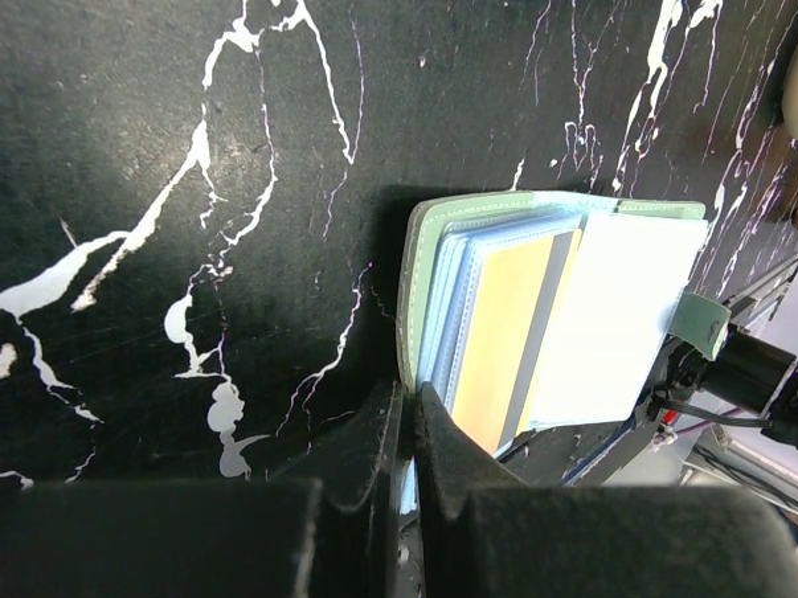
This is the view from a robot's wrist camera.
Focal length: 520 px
How much space is there between your fingertips and the yellow card located at (510, 331) in inches? Digits only. 1.5
